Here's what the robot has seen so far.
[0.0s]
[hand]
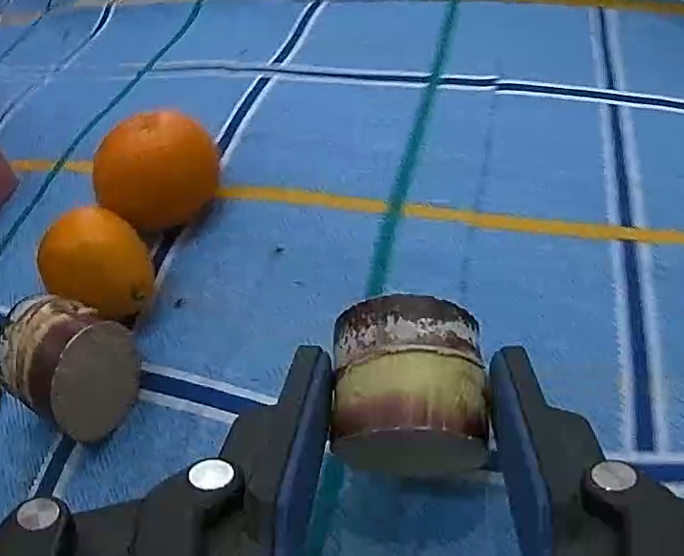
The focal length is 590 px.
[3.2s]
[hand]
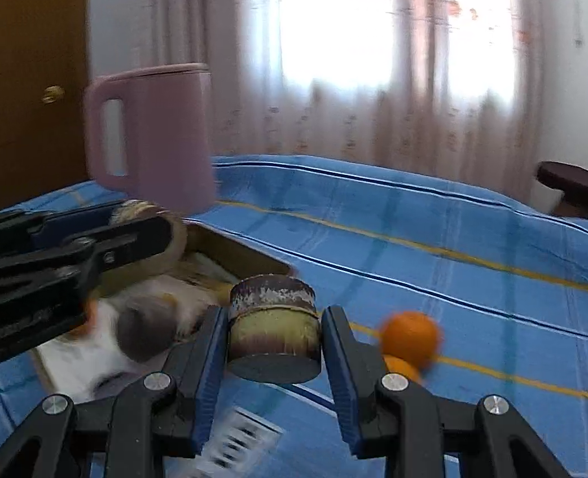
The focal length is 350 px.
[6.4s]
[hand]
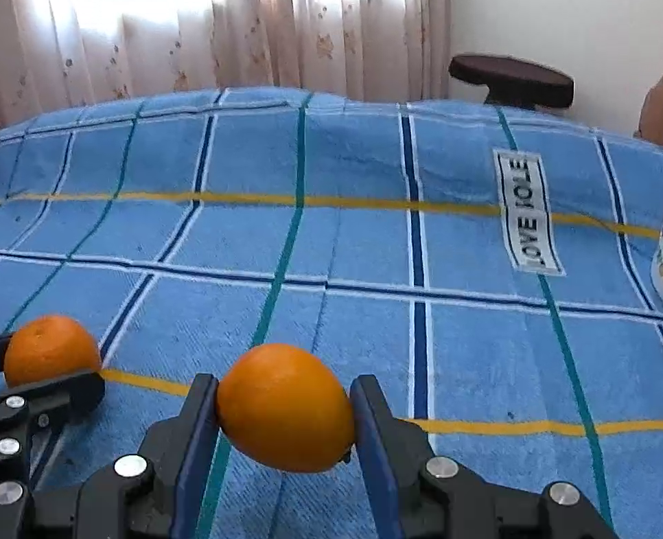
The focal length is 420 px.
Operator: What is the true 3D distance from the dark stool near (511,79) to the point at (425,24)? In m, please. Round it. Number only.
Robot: 0.62
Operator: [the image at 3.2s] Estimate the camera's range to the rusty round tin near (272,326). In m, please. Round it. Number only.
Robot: 0.11
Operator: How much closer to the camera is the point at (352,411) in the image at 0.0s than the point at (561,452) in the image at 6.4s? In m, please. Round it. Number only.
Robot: 0.03
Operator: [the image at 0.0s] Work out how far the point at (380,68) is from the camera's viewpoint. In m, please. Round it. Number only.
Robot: 0.25
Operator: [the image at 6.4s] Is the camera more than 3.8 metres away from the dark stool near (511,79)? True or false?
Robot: False
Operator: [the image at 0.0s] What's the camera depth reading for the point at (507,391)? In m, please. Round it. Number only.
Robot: 0.10
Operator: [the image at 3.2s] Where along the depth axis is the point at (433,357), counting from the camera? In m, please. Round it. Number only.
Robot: 0.22
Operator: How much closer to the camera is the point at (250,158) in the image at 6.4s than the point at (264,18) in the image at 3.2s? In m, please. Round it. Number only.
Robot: 0.67
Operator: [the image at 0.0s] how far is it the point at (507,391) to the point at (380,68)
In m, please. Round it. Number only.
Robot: 0.19
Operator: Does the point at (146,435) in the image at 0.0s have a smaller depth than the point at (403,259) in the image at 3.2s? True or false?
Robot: True
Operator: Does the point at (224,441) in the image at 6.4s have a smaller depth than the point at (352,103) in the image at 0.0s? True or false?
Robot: True
